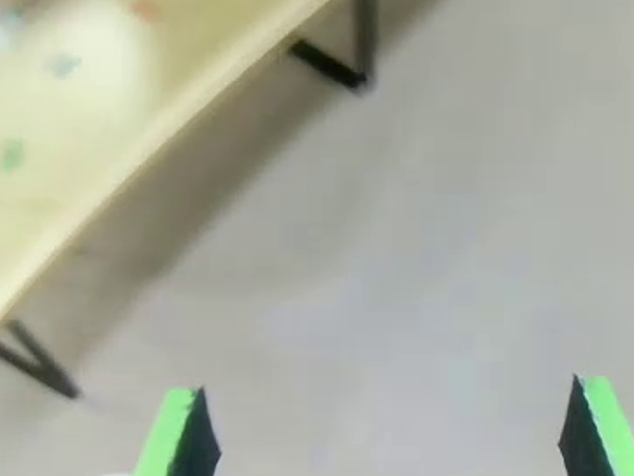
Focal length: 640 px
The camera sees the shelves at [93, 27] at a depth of 47.5 centimetres.
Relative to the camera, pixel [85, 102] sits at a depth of 44.3 centimetres.
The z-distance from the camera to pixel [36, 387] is 52.1 centimetres.
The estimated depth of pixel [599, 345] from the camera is 50.9 centimetres.
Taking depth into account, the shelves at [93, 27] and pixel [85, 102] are 7.7 centimetres apart.
